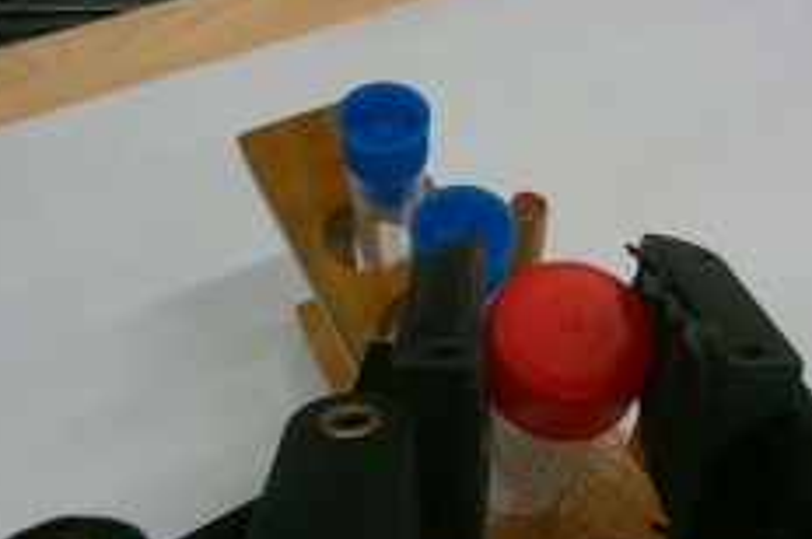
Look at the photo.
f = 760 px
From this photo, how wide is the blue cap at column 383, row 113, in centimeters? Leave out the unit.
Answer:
1.5
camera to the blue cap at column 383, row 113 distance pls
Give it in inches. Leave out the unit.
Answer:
5.3
